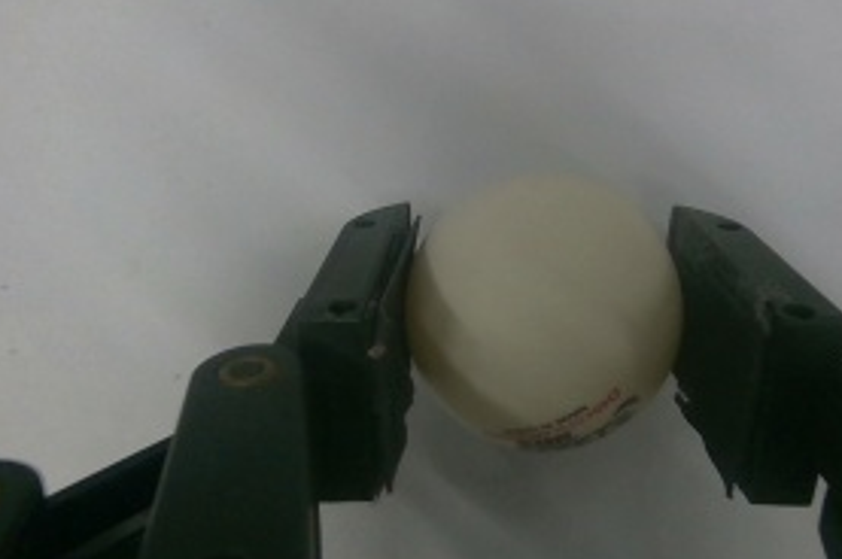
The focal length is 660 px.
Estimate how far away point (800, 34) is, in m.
0.136
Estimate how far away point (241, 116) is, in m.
0.118
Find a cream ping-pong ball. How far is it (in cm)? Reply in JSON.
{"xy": [542, 287], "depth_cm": 7.0}
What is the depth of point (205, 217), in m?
0.115
